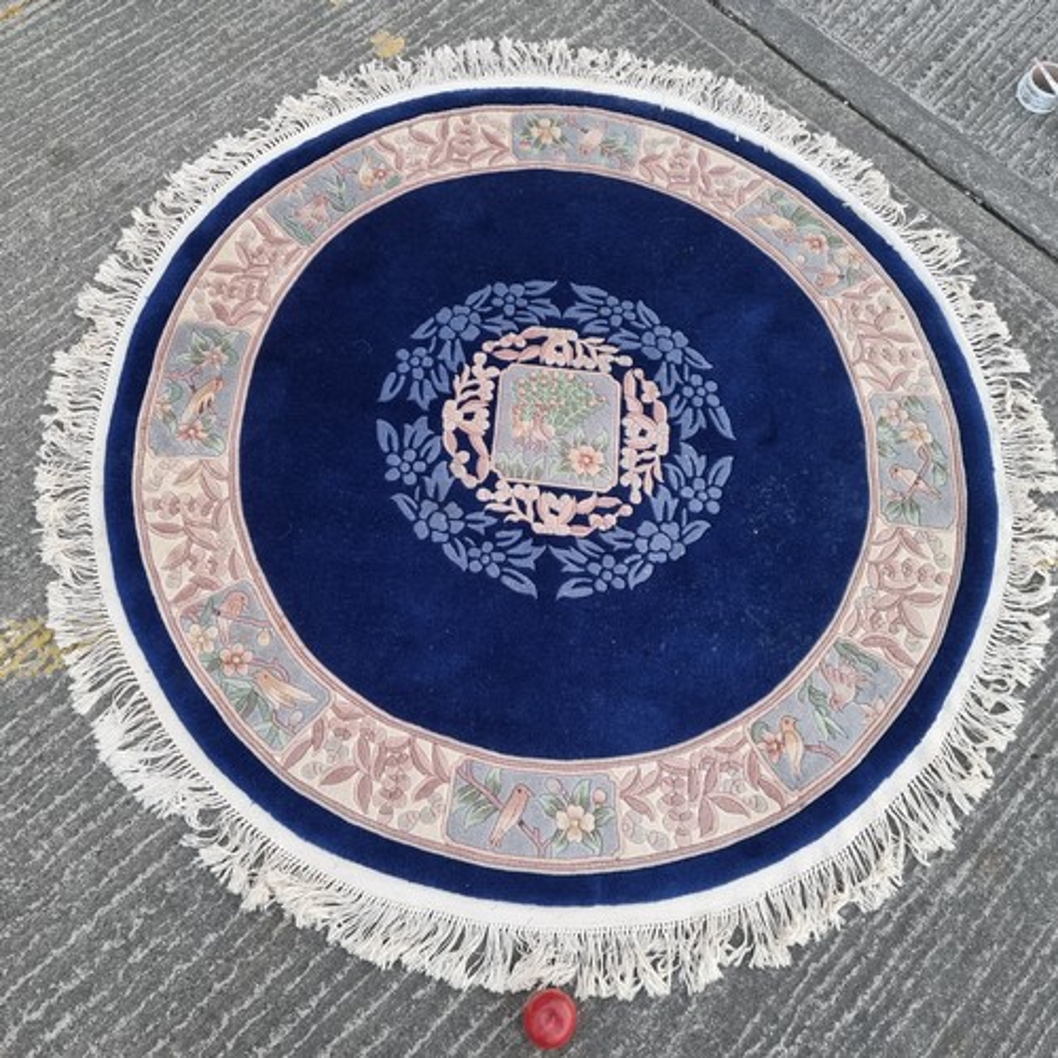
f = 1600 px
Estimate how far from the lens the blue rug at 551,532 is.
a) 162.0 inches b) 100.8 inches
b
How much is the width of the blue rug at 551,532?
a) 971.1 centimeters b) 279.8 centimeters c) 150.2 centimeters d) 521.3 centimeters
c
